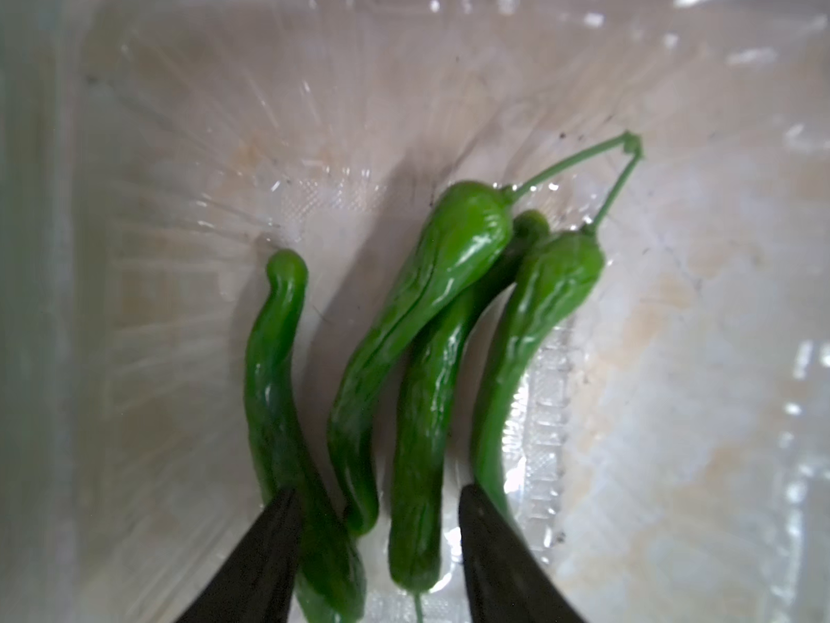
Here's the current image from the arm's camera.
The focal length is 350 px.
Q: Based on the wrist camera image, which vertical direction must the end effector shift to point directly at the container at (109,145)?
Up
How much reach is still needed along the approach axis to get level with the container at (109,145)? Round it.
0.05 m
Is it a move to the right to line the TCP up with the container at (109,145)? (yes/no)
No
